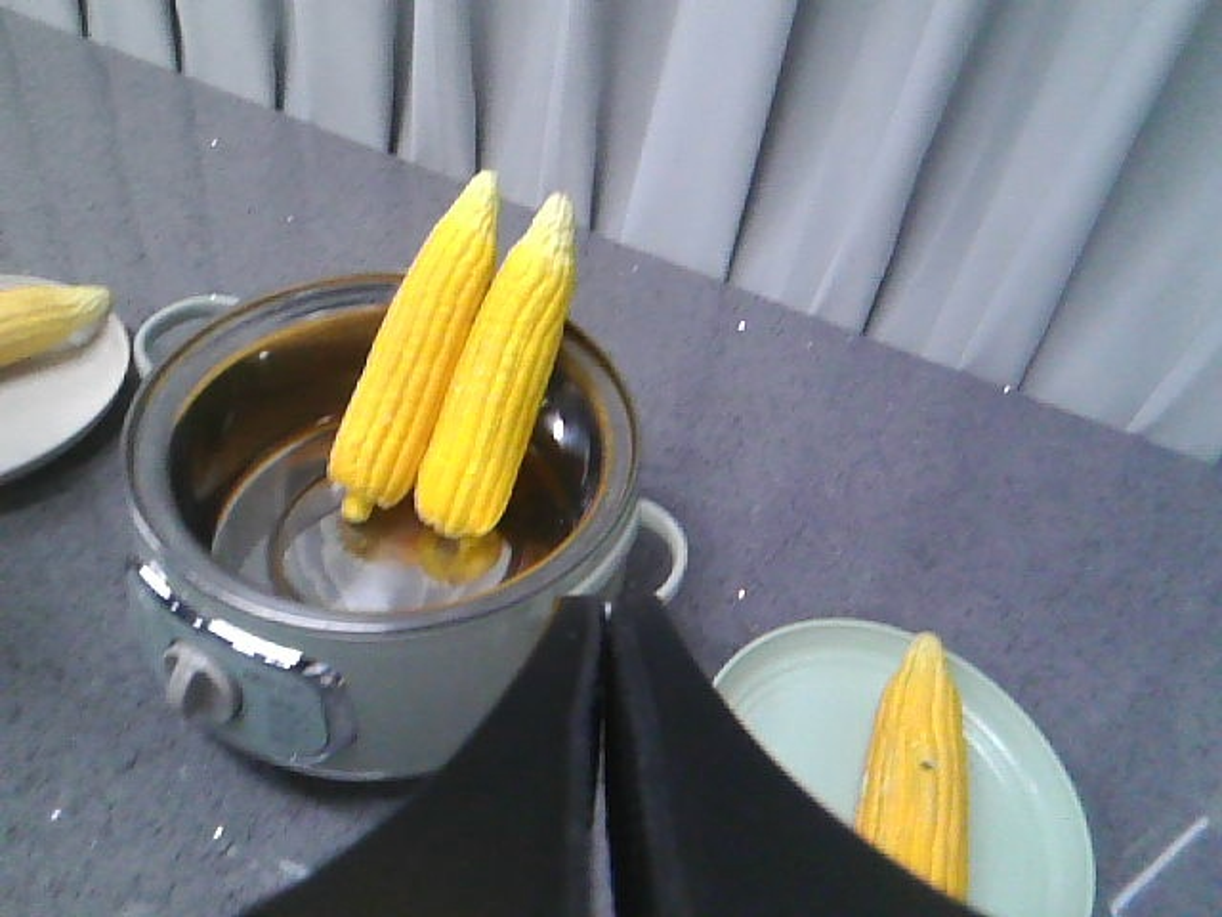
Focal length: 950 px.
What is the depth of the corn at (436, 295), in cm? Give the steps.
Physical size ≈ 19.5 cm
Edge pixels: (350, 521), (483, 173)
Apparent size = √((483 - 350)² + (521 - 173)²) = 373 px
Depth = focal length × physical size / apparent size = 950 × 19.5 / 373 = 49.7 cm
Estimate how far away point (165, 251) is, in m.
0.740
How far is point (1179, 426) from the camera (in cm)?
72.5
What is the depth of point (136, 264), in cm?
72.4
